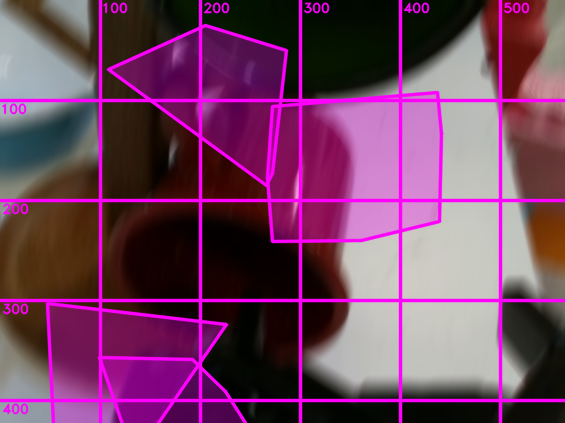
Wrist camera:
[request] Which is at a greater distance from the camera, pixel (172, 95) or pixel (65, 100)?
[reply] Pixel (65, 100) lies farther out.
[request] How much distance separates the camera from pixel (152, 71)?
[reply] It's 19.3 centimetres away.
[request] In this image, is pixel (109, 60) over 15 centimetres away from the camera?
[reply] yes
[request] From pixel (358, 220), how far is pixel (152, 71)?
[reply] Straight line: 21.3 centimetres.
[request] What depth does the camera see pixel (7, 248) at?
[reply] Estimated at 28.6 centimetres.
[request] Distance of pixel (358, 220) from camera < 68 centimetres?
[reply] yes
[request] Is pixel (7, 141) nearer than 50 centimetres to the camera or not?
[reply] yes
